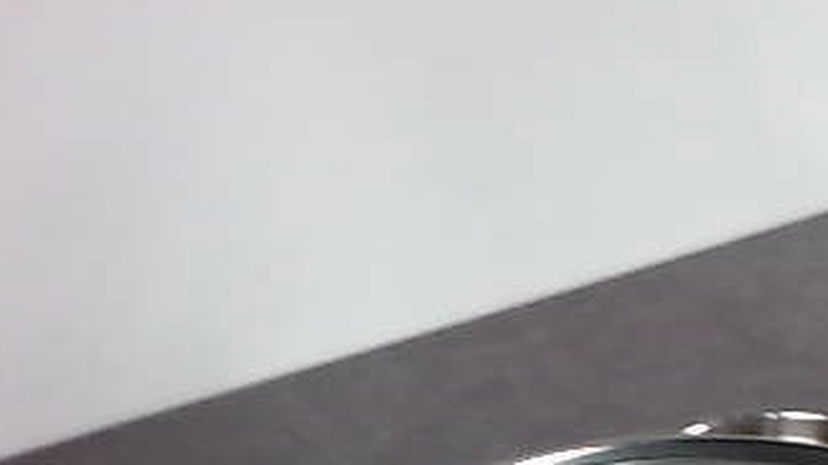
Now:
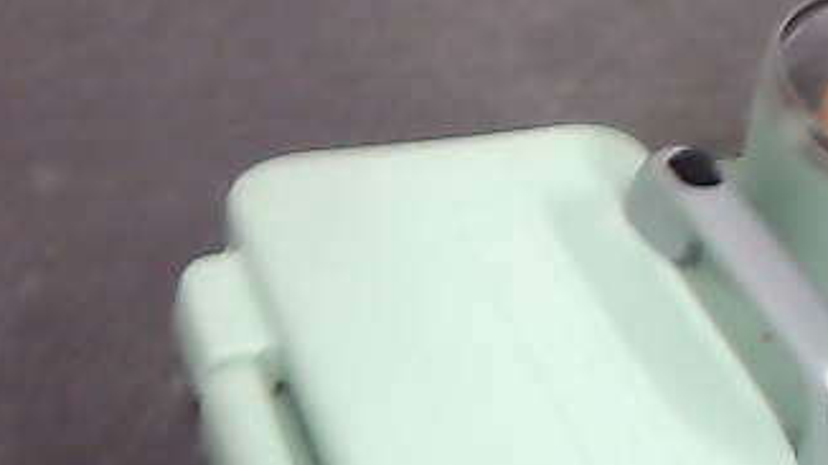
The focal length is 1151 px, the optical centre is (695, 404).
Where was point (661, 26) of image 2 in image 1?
[507, 419]
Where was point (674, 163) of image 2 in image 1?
out of view
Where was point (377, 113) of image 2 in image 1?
out of view
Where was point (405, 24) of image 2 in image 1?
out of view
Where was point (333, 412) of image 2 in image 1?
out of view
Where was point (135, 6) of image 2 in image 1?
out of view
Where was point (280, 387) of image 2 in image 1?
out of view
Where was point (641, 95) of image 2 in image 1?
out of view
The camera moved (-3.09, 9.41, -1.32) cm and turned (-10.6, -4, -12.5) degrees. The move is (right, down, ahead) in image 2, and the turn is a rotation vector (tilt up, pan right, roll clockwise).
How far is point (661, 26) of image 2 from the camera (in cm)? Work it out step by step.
In image 1: (507, 419)
Lens distortion: small
Without the rotation = (507, 419) rotated by (10.6, 4, 12.5) degrees = (610, 174)
Parallax in y = 174 - 26 = 148 px
Pixels from centre = 174 - 404 = -230 px
Depth = (focal length × move down - pixels from centre × move ahead) / parallax = (1151 × 9.41 - (-230) × (-1.32)) / 148 = (10830.91 - 303.6) / 148 = 10527.31 / 148 = 71.1 cm
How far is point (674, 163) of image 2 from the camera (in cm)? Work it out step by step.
In image 1: out of view, so can't triangulate
Depth ≈ 40.4 cm
